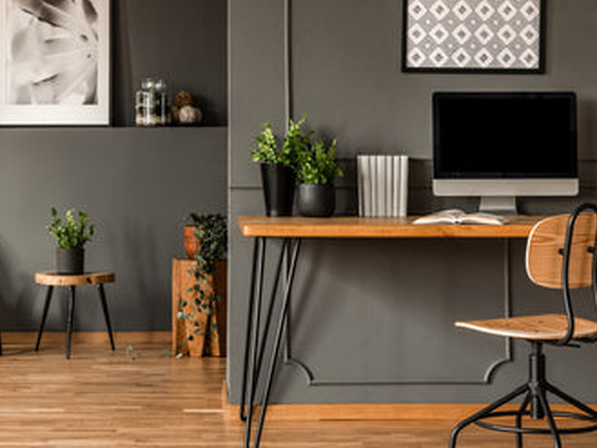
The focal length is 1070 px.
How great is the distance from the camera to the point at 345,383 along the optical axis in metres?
4.63

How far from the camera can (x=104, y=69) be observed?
22.2ft

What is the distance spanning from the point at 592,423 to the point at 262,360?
4.57 feet

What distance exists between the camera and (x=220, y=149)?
6675 millimetres

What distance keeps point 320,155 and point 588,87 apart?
1.23 metres

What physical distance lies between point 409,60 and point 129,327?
2.94 m

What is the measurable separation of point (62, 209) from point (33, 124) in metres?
0.60

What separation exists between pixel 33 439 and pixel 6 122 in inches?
120

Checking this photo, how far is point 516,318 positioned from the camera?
434 cm

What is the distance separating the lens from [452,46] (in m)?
4.59

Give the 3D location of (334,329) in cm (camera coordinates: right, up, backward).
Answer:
(15, -45, -463)

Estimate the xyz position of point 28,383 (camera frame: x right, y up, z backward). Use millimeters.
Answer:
(-1362, -805, -5351)

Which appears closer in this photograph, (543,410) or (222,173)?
(543,410)

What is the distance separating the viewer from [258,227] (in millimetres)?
3934

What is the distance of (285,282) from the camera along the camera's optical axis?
4582mm

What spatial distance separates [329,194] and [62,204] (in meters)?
2.81

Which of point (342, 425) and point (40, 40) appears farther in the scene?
point (40, 40)

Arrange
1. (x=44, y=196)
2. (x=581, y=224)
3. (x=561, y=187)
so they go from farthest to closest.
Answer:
(x=44, y=196)
(x=561, y=187)
(x=581, y=224)

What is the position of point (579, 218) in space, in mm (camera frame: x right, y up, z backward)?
(967, 21, -3760)

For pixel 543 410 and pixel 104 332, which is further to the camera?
pixel 104 332

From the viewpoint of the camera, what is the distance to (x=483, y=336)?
4.71 m

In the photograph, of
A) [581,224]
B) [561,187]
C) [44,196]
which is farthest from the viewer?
[44,196]

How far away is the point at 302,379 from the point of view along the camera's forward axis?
462cm
